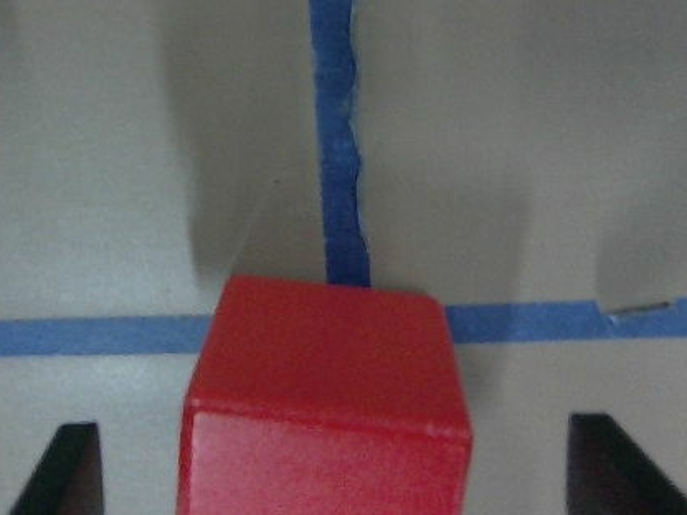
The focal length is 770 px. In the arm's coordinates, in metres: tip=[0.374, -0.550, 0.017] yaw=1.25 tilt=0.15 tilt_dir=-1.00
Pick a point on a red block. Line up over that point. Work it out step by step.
Red block: at (329, 423)
Where the gripper would land: (329, 436)
Offset right in the image: about 0.001 m
Offset up in the image: about 0.019 m
Image right, in the arm's axes = (cos(yaw), sin(yaw)) = (cos(1.25), sin(1.25)) = (0.315, 0.949)
Image up, in the arm's axes = (-sin(yaw), cos(yaw)) = (-0.949, 0.315)
Move = offset right * image right + offset up * image up = 0.001 * (0.315, 0.949) + 0.019 * (-0.949, 0.315) = (-0.018, 0.007) m
New position = tip + move = (0.374, -0.550) + (-0.018, 0.007) = (0.356, -0.543) m
Length of the move = sqrt((-0.018)^2 + 0.007^2) = 0.019 m
Lined up already (within 0.02 m)? 0.019 < 0.02, so yes
